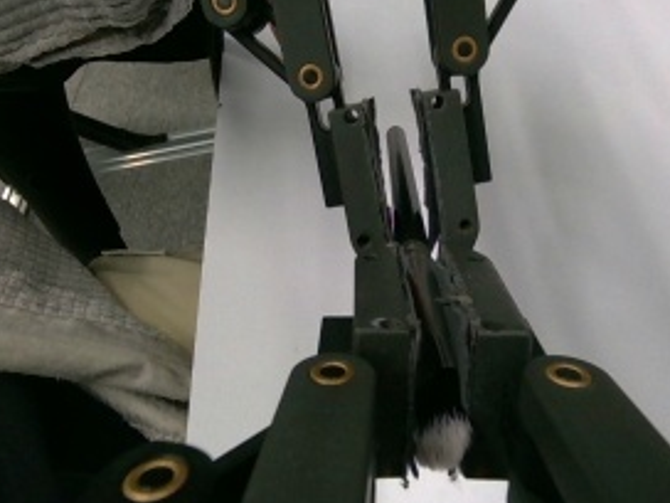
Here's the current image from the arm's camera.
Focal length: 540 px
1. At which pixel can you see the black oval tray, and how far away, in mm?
I don't see a black oval tray.
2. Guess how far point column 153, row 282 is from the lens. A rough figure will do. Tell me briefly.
Somewhere near 379 millimetres.
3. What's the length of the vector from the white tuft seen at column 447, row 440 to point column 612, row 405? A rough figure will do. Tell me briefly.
~26 millimetres
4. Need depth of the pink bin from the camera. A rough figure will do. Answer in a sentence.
I can't find the pink bin in this picture.
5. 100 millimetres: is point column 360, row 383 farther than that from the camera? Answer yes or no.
no
